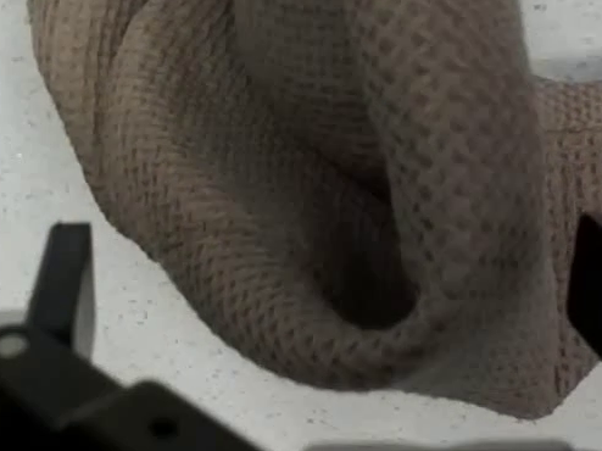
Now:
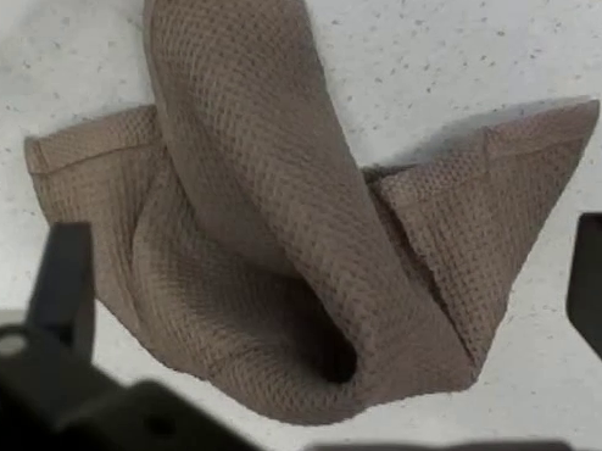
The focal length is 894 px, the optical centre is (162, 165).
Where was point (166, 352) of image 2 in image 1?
[114, 197]
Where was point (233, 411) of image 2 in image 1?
[183, 332]
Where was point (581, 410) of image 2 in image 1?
out of view
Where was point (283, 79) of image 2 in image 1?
out of view
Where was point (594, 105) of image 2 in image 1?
out of view
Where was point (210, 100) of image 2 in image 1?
out of view
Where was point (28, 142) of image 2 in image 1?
out of view
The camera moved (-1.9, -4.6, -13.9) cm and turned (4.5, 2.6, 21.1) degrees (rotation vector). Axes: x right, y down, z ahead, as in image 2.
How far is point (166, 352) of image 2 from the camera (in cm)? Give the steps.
In image 1: (114, 197)
Lens distortion: small
Corrected for the turn = (114, 197) rotated by (-4.5, -2.6, -21.1) degrees = (101, 289)
Disparity in x = 101 - 166 = -65 px
Pixels from centre = 101 - 162 = -61 px
Depth = (focal length * move right - pixels from centre * move ahead) / disparity = (894 * (-1.9) - (-61) * (-13.9)) / (-65) = (-1698.6 - 847.9) / (-65) = -2546.5 / (-65) = 39.2 cm
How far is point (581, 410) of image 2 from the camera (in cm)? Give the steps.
In image 1: out of view, so can't triangulate
Estimated depth ~ 53.6 cm
